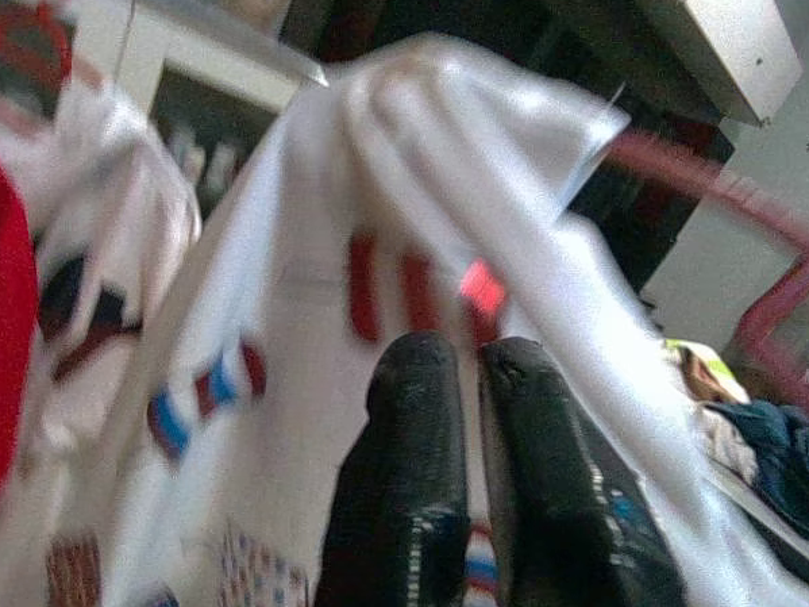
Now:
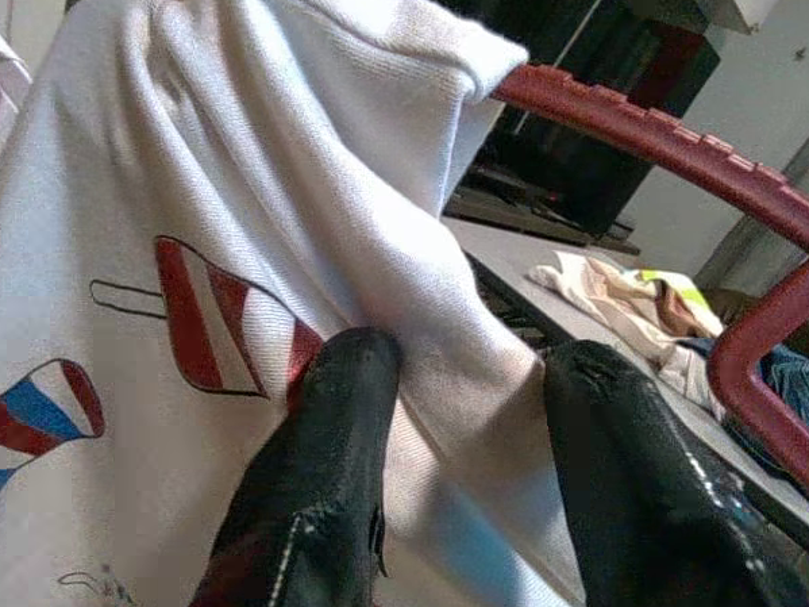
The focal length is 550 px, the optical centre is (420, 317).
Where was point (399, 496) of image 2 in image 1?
hidden
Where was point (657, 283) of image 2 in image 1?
[681, 350]
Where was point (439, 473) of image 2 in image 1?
hidden
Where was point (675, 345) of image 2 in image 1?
[702, 408]
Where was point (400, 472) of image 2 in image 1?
hidden
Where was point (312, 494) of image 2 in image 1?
on the gripper
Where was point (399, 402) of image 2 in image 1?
hidden
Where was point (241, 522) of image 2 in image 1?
on the gripper
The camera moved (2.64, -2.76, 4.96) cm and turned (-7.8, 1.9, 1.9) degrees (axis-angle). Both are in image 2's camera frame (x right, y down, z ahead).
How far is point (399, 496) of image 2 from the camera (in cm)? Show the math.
Match in image 1: hidden, so can't triangulate
Depth ≈ 10.2 cm
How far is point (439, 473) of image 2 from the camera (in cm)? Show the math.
Match in image 1: hidden, so can't triangulate
Depth ≈ 10.5 cm
